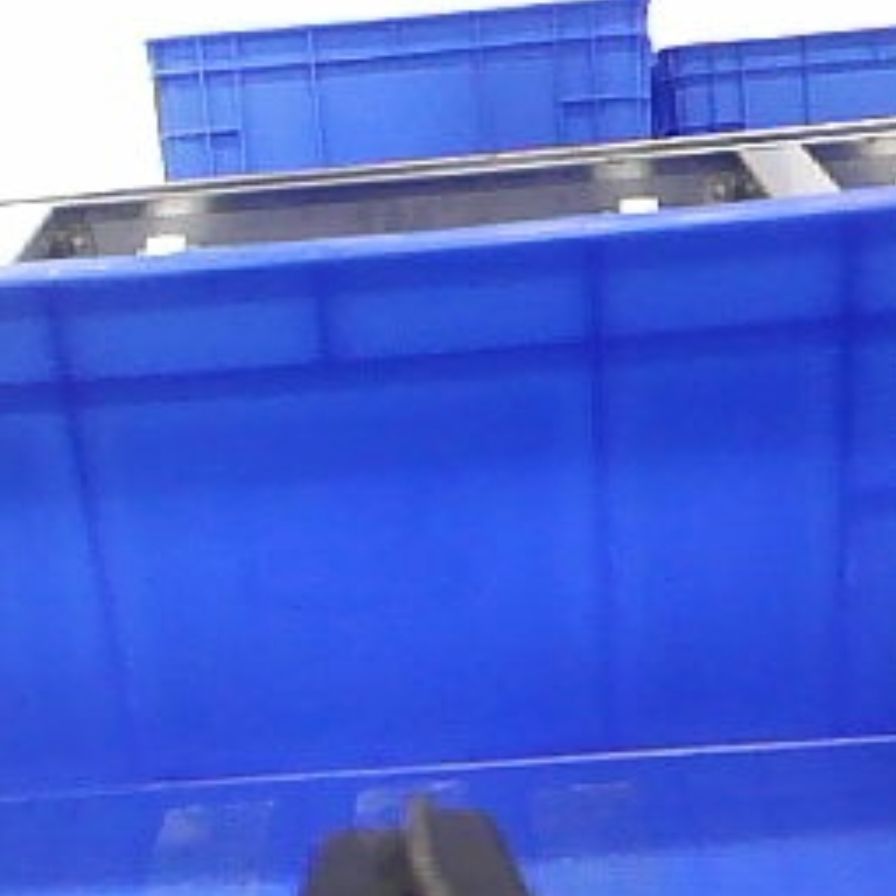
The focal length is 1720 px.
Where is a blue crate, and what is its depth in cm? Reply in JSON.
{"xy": [544, 75], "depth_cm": 147.3}
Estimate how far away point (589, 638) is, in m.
0.481
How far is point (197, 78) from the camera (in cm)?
147.6
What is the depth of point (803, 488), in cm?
46.2
